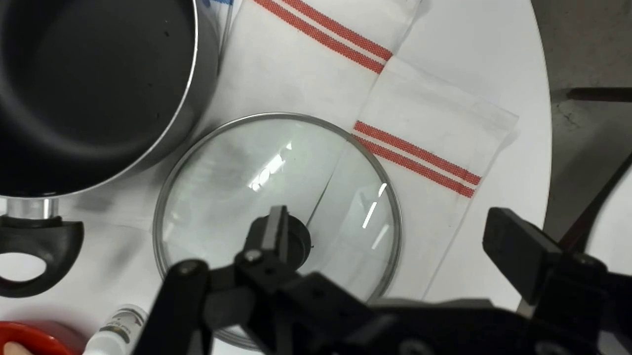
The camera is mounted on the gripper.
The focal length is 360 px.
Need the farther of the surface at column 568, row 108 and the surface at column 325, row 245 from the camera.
The surface at column 568, row 108.
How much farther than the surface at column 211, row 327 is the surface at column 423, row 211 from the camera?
0.267 meters.
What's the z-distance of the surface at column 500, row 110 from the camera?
0.357 meters.
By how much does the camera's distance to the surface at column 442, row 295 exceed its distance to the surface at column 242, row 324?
0.276 meters.
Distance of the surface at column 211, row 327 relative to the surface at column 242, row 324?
0.011 meters.
